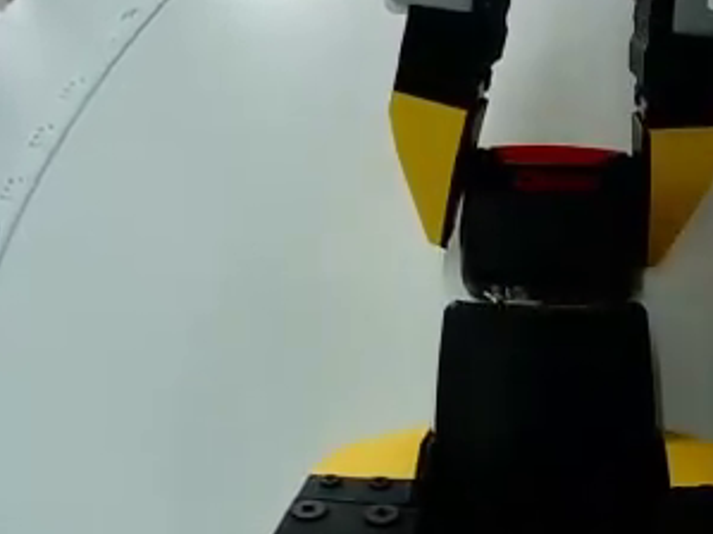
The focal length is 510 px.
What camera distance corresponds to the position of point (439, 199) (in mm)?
137

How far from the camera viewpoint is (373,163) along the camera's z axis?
18.8 cm

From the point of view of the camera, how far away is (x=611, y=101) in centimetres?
16.8

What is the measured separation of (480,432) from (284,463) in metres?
0.071

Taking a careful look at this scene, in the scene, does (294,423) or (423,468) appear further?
(294,423)

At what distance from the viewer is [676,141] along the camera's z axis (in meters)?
0.100

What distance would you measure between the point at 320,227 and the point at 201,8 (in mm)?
223

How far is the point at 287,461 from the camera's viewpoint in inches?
5.70

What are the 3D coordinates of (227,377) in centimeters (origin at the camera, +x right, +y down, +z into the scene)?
(-4.5, 3.7, 16.4)

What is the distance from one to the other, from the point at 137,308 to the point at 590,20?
235 millimetres

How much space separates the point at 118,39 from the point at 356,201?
0.276 metres

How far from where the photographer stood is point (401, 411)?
14.1 centimetres

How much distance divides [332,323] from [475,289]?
50mm

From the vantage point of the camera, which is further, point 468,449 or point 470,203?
point 470,203

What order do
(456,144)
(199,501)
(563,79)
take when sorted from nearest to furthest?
(456,144), (199,501), (563,79)

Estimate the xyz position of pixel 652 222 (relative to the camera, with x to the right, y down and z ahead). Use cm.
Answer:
(7.7, -1.1, 11.6)

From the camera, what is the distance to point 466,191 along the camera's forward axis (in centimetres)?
13.5

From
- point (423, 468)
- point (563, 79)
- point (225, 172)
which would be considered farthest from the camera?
point (225, 172)

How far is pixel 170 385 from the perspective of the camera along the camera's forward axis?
0.559 ft

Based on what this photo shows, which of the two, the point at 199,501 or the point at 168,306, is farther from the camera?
the point at 168,306

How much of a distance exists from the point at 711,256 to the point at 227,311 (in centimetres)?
16.3

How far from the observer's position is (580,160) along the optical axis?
124mm

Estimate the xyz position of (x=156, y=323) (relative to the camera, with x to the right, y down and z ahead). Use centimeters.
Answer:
(-7.9, 2.3, 18.5)
